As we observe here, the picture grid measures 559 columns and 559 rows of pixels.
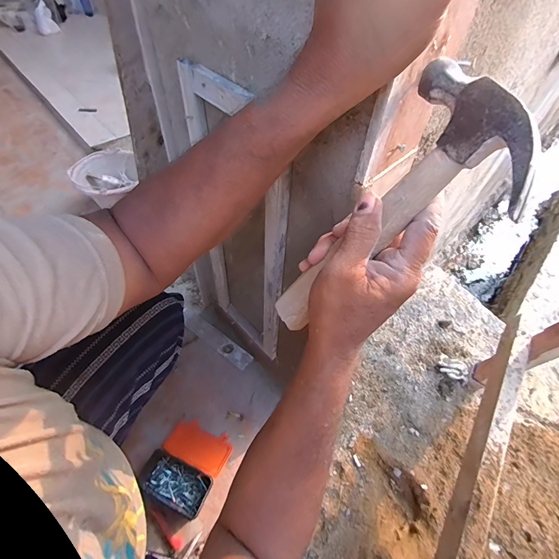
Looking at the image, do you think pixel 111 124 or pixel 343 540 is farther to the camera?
pixel 111 124

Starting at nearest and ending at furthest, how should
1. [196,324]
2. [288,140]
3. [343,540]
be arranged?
1. [288,140]
2. [343,540]
3. [196,324]

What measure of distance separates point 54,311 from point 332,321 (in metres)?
0.210

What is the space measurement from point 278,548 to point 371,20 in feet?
1.323

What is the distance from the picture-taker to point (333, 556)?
0.636 m

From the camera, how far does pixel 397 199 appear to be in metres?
0.247

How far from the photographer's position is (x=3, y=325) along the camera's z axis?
0.208 meters

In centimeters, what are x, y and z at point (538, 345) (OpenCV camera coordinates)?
(57.1, 14.5, 70.8)

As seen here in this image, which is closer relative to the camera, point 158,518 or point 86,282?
point 86,282

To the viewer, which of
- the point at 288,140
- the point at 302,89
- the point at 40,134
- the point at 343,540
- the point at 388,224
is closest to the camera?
the point at 302,89

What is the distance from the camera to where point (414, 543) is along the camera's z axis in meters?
0.639

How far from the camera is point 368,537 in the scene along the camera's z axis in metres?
0.635

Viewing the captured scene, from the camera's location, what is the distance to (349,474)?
748 millimetres

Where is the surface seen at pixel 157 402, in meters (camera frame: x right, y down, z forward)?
(-0.304, 0.308, 0.801)

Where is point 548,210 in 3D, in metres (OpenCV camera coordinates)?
(1.737, -0.445, 2.071)

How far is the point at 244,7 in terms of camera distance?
0.300 meters

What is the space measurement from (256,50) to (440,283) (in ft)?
3.398

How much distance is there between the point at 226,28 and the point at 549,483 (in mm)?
1023

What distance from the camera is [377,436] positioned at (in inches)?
32.40

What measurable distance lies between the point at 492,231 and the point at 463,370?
1560mm

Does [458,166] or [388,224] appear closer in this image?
[458,166]

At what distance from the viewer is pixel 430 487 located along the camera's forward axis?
28.27 inches

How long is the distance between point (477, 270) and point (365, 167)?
1.917 metres
